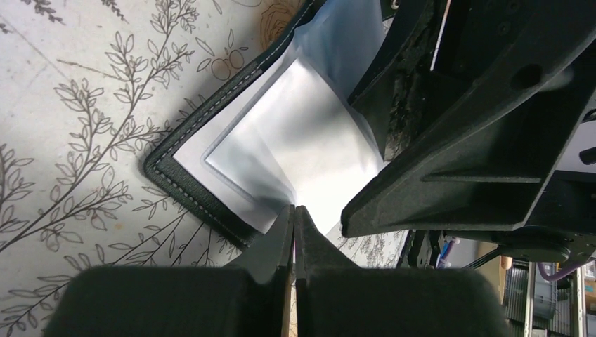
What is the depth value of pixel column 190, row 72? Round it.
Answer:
12 centimetres.
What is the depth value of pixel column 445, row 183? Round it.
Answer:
12 centimetres.
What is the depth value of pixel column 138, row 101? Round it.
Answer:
10 centimetres.
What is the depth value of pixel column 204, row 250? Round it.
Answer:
12 centimetres.
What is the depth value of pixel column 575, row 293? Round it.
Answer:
317 centimetres.
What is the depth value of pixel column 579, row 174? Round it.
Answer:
28 centimetres.
